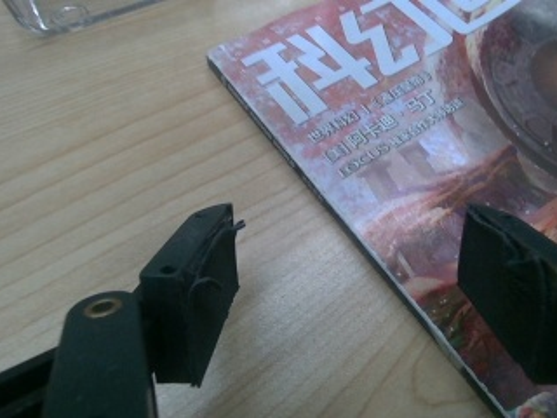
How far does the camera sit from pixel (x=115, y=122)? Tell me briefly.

From where the picture was taken, pixel (x=115, y=122) is about 147 millimeters away.

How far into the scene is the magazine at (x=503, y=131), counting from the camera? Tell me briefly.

The distance between the lens and the magazine at (x=503, y=131) is 133 millimeters.

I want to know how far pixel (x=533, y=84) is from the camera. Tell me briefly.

Measured from the camera, pixel (x=533, y=84) is 143 millimeters away.

